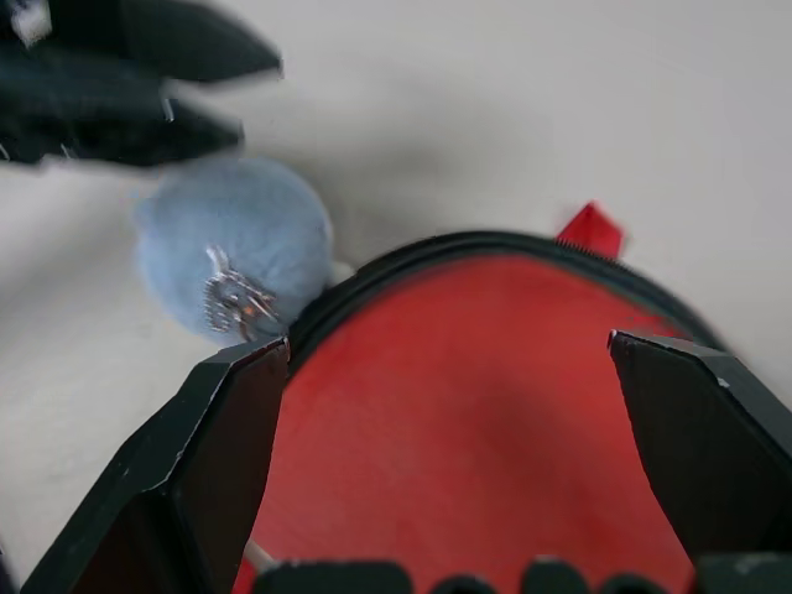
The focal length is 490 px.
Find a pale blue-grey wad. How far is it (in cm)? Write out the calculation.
Pixel: (236, 258)
Opposite edges: (170, 313), (296, 175)
Apparent size = sqrt((296 - 170)^2 + (313 - 175)^2) = 187 px
Real size: about 6.9 cm
Depth = focal length * real size / apparent size = 490 * 6.9 / 187 = 18.1 cm
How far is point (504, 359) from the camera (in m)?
0.17
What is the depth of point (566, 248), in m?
0.20
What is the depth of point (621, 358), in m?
0.10
